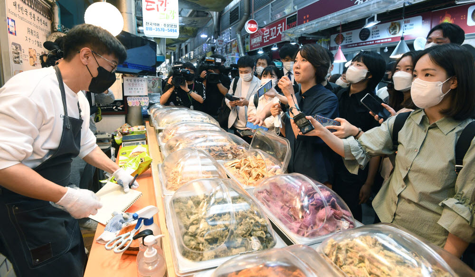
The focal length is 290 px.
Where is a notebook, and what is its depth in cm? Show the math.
Pixel: (114, 201)
Edges: (90, 218), (134, 189)
Apparent size = sqrt((134 - 90)**2 + (218 - 189)**2) = 53 px
Real size ~ 22.2 cm
Distance from the camera = focal length * real size / apparent size = 290 * 22.2 / 53 = 121.5 cm
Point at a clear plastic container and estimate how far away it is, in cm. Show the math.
Pixel: (214, 224)
Edges: (167, 225), (269, 222)
Apparent size = sqrt((269 - 167)**2 + (225 - 222)**2) = 102 px
Real size ~ 29.3 cm
Distance from the camera = focal length * real size / apparent size = 290 * 29.3 / 102 = 83.3 cm
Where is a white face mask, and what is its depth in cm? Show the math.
Pixel: (427, 93)
Edges: (411, 95), (450, 90)
Apparent size = sqrt((450 - 411)**2 + (95 - 90)**2) = 39 px
Real size ~ 12.3 cm
Distance from the camera = focal length * real size / apparent size = 290 * 12.3 / 39 = 91.5 cm
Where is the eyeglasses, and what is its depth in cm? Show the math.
Pixel: (107, 60)
Edges: (78, 51), (117, 69)
Apparent size = sqrt((117 - 78)**2 + (69 - 51)**2) = 43 px
Real size ~ 18.0 cm
Distance from the camera = focal length * real size / apparent size = 290 * 18.0 / 43 = 121.4 cm
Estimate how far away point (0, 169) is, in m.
0.86
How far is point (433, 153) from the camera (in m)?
0.91
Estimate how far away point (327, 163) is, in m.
1.32
